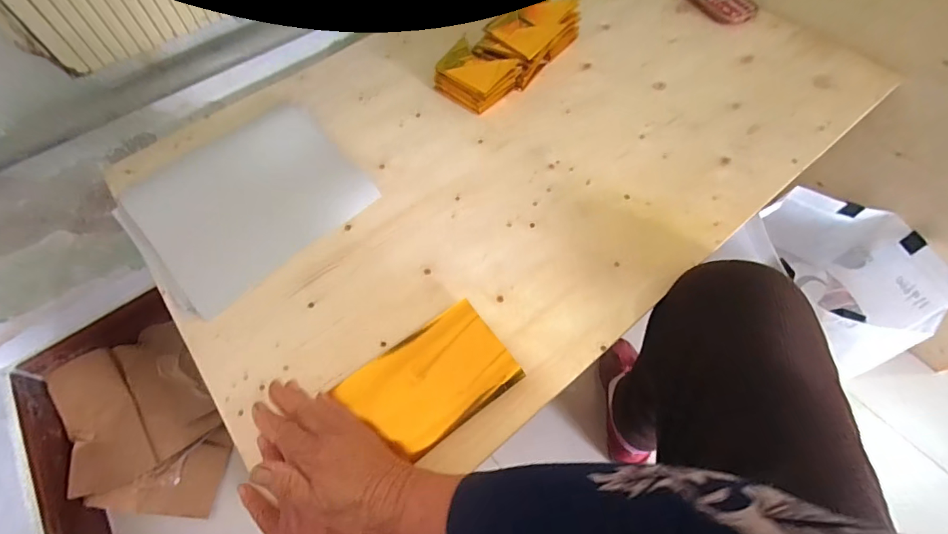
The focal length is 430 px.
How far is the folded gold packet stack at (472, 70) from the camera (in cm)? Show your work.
Edges: (438, 61), (509, 92)
Real size ≈ 11.3 cm
Size in the image = sqrt((509 - 438)^2 + (92 - 61)^2) = 77 px
Depth = focal length * real size / size in the image = 430 * 11.3 / 77 = 63.1 cm
